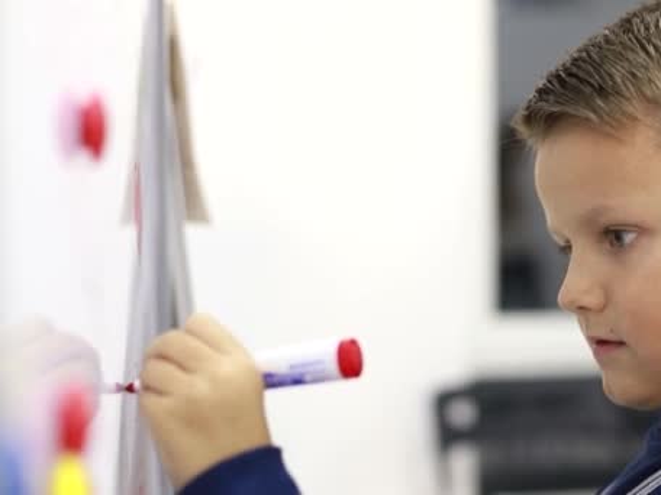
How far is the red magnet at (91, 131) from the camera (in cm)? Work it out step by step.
Opposite edges: (94, 95), (94, 158)
Real span ≈ 3.1 cm
Span in the image = 158 - 95 = 63 px
Focal length ≈ 2630 px
Distance from the camera = focal length * real span / span in the image = 2630 * 3.1 / 63 = 129.4 cm
